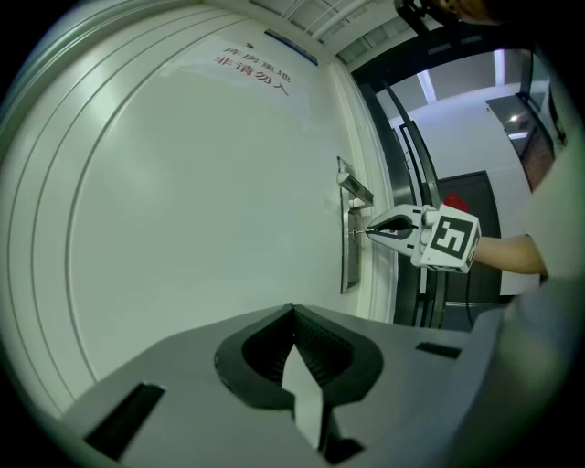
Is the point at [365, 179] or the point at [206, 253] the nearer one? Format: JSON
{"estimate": "point at [206, 253]"}
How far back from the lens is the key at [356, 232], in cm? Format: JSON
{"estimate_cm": 32}
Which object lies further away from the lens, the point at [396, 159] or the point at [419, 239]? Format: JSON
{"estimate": "point at [396, 159]"}
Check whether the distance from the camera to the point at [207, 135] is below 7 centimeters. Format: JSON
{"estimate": false}
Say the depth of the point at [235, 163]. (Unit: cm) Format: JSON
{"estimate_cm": 17}
